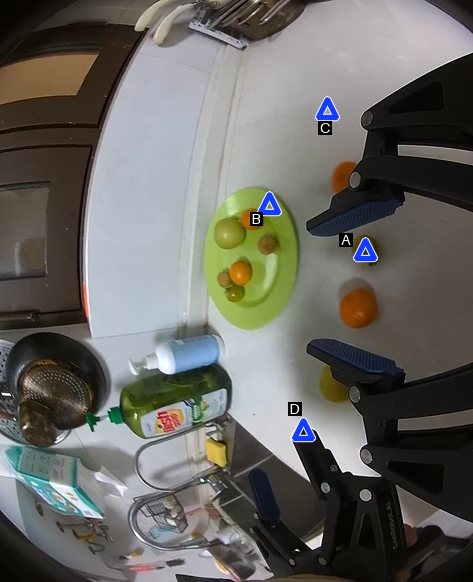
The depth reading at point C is 218 millimetres.
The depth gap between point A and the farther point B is 100 millimetres.
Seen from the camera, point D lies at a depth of 122 millimetres.
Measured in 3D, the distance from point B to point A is 153 millimetres.
